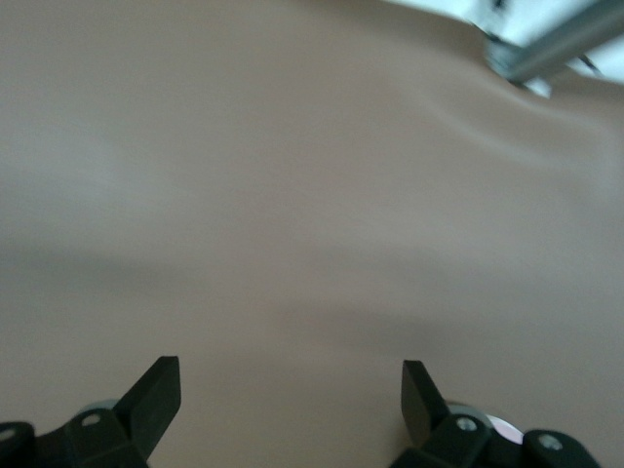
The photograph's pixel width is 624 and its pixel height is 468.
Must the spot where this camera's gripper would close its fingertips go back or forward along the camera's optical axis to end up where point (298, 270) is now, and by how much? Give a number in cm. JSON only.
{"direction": "forward", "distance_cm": 25.8}

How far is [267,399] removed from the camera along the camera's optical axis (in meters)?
0.423

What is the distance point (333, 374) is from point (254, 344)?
0.320 ft

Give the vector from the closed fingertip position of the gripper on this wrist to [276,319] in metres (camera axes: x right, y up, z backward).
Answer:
(-0.033, -0.028, -0.257)

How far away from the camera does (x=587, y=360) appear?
1.579 feet

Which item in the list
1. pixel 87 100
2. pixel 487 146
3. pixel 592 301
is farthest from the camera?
pixel 592 301

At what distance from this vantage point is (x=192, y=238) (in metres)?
0.404

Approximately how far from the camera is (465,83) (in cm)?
44.0

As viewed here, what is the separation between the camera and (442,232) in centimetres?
44.5

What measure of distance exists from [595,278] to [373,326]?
296mm

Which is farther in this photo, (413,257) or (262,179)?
(413,257)

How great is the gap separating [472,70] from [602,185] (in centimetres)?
22.2

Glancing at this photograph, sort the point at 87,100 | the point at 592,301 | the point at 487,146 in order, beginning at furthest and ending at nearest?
the point at 592,301 → the point at 487,146 → the point at 87,100

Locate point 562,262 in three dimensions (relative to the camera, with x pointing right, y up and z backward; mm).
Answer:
(309, -31, -469)

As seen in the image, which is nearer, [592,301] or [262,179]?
[262,179]

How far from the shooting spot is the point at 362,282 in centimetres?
43.4

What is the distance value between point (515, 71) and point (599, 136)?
145mm

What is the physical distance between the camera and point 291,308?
423 mm

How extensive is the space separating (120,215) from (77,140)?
8.6cm

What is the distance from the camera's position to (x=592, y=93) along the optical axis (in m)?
0.463

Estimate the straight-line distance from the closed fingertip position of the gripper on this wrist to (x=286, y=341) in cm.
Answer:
26.6

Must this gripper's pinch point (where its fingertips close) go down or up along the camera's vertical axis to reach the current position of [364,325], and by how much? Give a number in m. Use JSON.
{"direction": "down", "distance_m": 0.038}

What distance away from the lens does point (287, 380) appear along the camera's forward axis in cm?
42.6

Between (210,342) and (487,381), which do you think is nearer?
(210,342)

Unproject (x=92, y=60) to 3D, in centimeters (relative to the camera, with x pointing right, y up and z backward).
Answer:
(-22.6, 18.0, -38.0)

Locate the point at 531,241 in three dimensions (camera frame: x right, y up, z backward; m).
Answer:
(0.267, -0.004, -0.462)

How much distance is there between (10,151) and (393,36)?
42.0 cm
